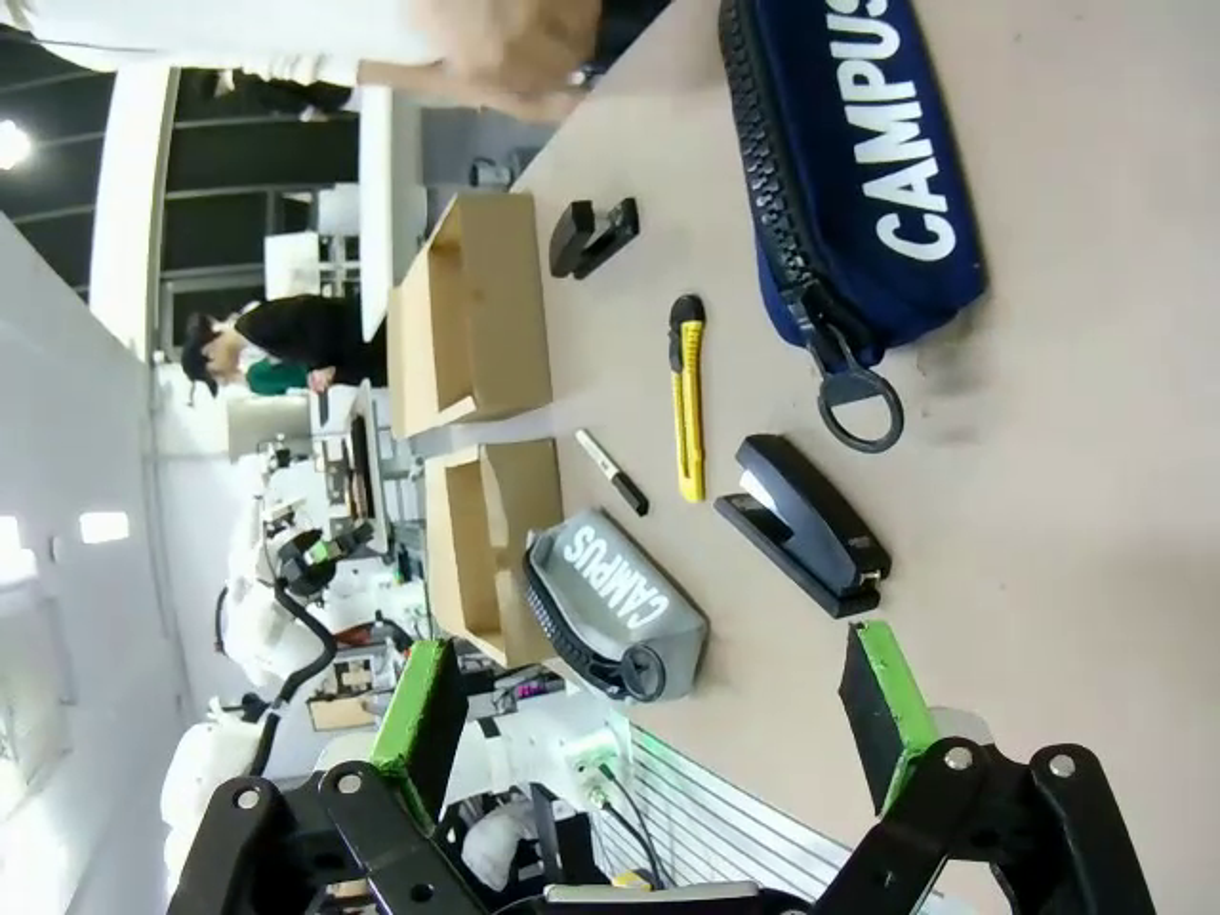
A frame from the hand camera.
- How wide do my fingers need to spread to hold the grey pouch near <612, 614>?
- 10.2 cm.
- From the camera, how far is the box near <481, 351>?
- 71.3 cm.
